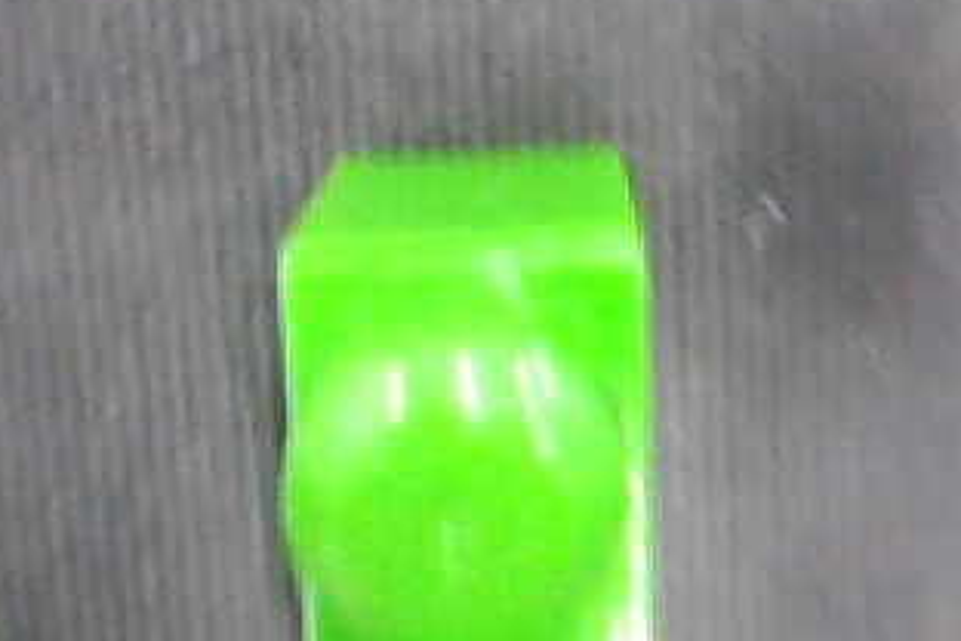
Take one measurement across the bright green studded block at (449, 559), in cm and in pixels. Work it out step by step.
True size ≈ 2.9 cm
Edge pixels: (291, 563), (652, 554)
Apparent size = sqrt((652 - 291)^2 + (563 - 554)^2) = 361 px
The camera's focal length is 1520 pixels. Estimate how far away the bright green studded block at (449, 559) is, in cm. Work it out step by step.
Depth = focal length * true size / apparent size = 1520 * 2.9 / 361 = 12.2 cm
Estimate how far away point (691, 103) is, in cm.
14.7
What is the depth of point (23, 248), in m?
0.157
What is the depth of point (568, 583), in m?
0.119
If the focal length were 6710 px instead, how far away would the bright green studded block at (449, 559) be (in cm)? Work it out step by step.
Depth = focal length * true size / apparent size = 6710 * 2.9 / 361 = 53.9 cm
